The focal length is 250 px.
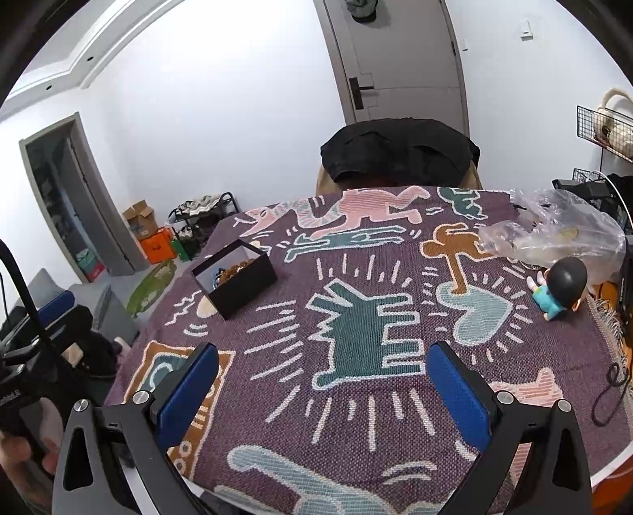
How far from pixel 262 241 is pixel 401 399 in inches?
17.50

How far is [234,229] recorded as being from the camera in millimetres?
644

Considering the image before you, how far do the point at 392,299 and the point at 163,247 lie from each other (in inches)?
104.73

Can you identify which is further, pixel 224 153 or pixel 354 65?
pixel 224 153

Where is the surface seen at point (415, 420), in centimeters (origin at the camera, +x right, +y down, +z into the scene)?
(9.8, 15.9, 19.3)

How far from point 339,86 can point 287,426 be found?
1.79 meters

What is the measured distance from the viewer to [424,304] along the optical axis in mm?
311

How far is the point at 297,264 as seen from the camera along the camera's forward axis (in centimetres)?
45.3

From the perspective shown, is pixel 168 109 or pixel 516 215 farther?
pixel 168 109

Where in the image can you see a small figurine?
[561,287]

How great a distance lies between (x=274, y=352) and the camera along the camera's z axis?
1.009 ft

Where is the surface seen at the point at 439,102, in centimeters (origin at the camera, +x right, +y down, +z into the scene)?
(84.5, -109.3, 134.3)

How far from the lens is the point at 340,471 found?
169mm

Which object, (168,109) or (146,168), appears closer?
(168,109)

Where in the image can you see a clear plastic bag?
[557, 232]

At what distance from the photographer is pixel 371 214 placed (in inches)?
21.34

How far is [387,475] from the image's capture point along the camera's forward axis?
0.507 feet

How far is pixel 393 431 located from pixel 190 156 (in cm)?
226.0

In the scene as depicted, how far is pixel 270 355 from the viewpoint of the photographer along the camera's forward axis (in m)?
0.30
